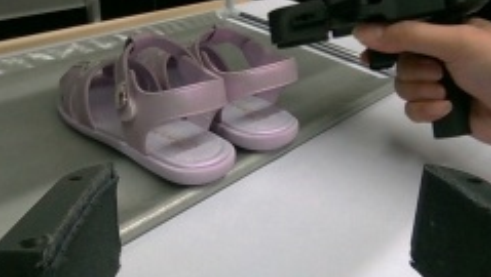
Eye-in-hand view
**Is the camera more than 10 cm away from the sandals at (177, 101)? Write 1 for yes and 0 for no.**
1

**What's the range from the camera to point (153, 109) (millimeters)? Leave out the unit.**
257

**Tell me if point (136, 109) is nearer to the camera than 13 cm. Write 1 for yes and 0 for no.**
0

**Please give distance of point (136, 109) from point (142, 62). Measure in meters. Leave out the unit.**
0.054

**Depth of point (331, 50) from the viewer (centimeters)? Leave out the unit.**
51.0

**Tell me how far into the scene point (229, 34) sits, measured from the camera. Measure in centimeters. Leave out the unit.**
34.2

